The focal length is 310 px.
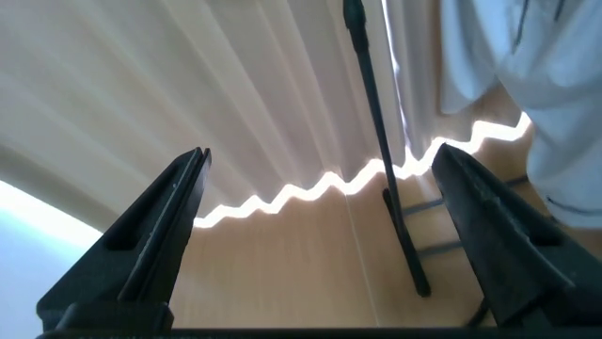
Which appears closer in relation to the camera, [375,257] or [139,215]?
[139,215]

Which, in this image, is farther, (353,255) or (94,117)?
(353,255)

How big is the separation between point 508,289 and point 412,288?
0.949 meters

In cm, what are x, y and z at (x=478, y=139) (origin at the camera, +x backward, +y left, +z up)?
(-113.8, -67.3, 10.6)

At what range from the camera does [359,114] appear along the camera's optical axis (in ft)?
3.443

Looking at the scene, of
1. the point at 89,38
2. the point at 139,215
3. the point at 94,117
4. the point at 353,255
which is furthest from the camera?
the point at 353,255

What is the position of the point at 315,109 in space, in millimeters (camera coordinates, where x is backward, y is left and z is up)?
(-978, -57, 186)

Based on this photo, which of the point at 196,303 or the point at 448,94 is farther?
the point at 196,303

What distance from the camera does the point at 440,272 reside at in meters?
0.948

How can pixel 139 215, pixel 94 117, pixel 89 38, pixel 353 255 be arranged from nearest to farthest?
pixel 139 215
pixel 89 38
pixel 94 117
pixel 353 255

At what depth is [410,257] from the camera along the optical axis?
983mm

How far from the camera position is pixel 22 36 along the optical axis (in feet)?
2.317

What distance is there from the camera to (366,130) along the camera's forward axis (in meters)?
1.106

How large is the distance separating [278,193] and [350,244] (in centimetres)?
38.2

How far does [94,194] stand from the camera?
1187 millimetres

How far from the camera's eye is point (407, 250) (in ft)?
3.266

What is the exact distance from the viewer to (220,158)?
1084 millimetres

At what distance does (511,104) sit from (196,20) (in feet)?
3.339

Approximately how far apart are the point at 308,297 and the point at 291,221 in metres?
0.308

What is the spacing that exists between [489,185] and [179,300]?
1363mm

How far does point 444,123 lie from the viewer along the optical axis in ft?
3.561

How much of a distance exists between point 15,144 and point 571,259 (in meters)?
1.298

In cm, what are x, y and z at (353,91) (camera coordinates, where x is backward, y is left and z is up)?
(-97.9, -17.7, 24.4)
